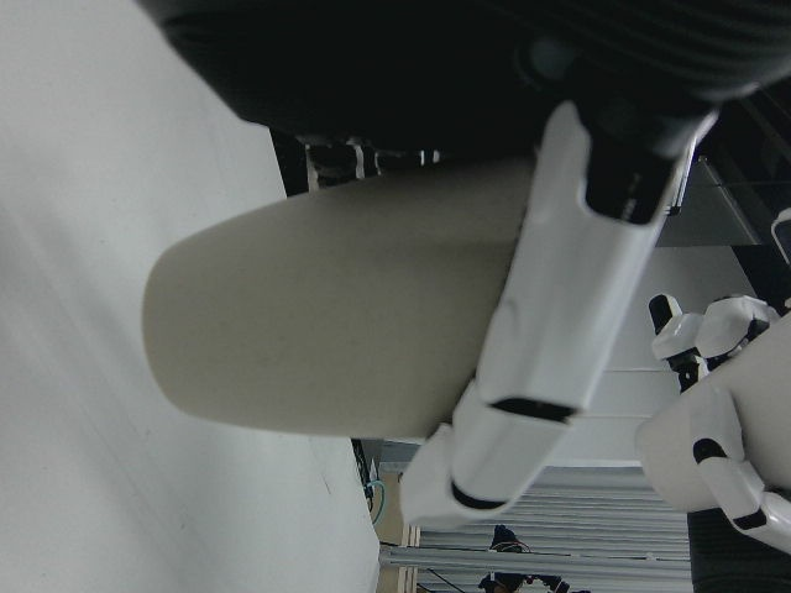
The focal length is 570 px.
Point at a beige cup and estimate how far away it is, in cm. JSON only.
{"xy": [346, 310], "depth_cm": 11.3}
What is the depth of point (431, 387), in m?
0.111
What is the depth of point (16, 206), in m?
0.296
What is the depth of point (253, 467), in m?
0.590
